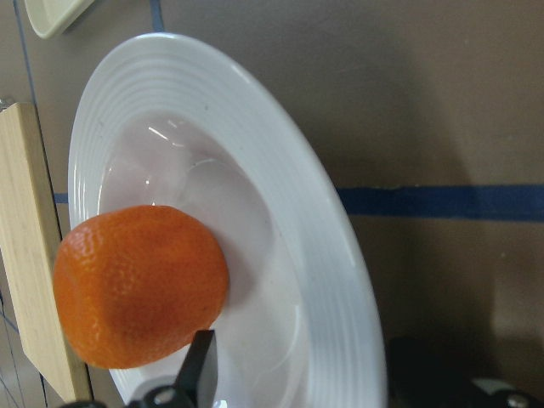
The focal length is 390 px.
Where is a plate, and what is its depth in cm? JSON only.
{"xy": [178, 129], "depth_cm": 17.0}
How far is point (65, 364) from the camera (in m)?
0.425
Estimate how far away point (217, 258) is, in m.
0.184
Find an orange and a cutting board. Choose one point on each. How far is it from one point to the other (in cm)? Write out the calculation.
Orange: at (140, 278), depth ≈ 15.5 cm
Cutting board: at (29, 225), depth ≈ 41.9 cm
Offset in the image plane ≈ 21.2 cm
Depth offset = 41.9 - 15.5 = 26.4 cm
Total distance = √(offset in the image plane² + depth offset²) = √(21.2² + 26.4²) = 33.9 cm
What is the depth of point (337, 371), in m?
0.114
